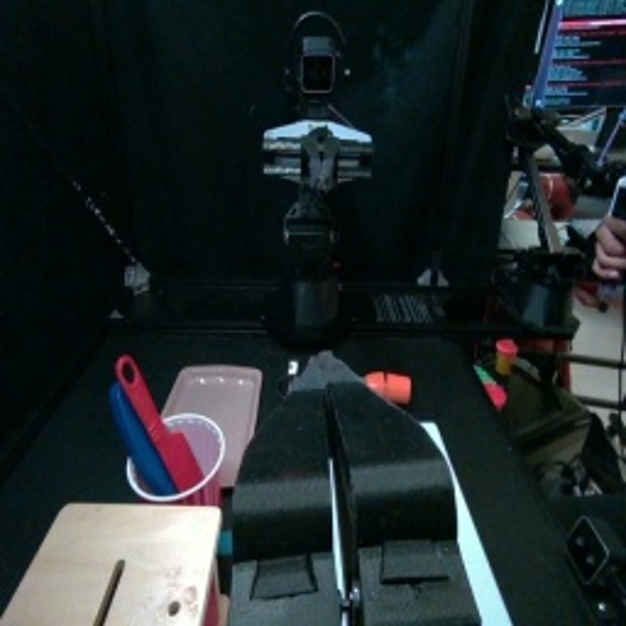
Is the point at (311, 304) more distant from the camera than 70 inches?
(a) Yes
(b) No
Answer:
b
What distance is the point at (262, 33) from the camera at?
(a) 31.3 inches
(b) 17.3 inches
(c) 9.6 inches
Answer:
a
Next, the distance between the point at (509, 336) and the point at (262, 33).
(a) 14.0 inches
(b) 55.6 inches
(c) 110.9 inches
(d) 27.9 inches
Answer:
d
